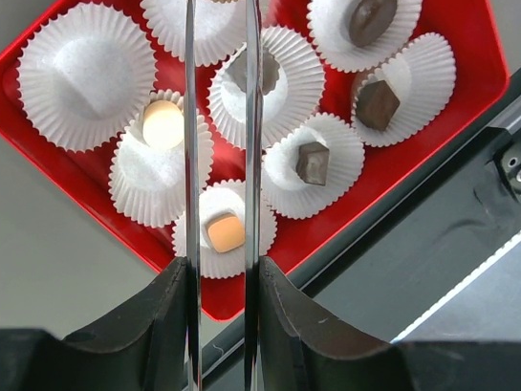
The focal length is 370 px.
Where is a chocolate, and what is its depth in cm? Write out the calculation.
Position in the image: (373, 16)
Opposite edges: (357, 5), (387, 28)
Size in the image = √((387 − 357)² + (28 − 5)²) = 38 px
Physical size ≈ 2.5 cm
Distance from the camera = focal length × physical size ÷ size in the image = 370 × 2.5 ÷ 38 = 24.3 cm
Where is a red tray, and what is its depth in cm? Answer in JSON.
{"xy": [458, 12], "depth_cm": 22.8}
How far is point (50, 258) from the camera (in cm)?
26.8
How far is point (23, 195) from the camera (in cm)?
24.6
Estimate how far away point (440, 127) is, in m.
0.252
